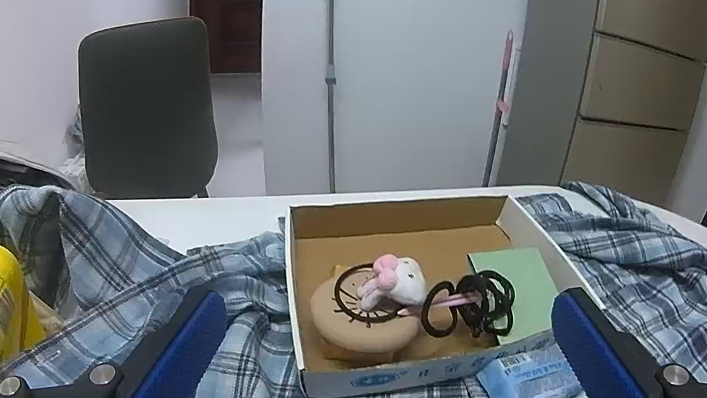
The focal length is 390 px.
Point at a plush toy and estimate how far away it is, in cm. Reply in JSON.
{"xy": [395, 280], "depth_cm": 26.3}
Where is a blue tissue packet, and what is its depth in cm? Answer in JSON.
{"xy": [523, 383], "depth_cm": 23.2}
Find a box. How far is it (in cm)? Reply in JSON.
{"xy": [434, 230], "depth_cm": 42.2}
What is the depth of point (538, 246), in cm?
37.4
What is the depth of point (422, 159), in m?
1.57
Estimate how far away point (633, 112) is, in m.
1.03
